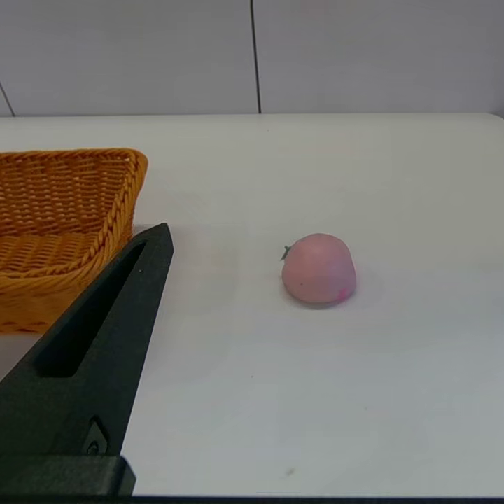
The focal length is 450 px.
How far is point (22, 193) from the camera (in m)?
0.43
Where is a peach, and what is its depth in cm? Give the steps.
Location: (319, 269)
Edges: (308, 235), (326, 306)
Size in the image = sqrt((326 - 308)^2 + (306 - 235)^2) = 73 px
Actual size: about 5.8 cm
Distance from the camera = focal length * actual size / size in the image = 450 * 5.8 / 73 = 35.8 cm
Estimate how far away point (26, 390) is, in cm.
7.2
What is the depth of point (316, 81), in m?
0.66
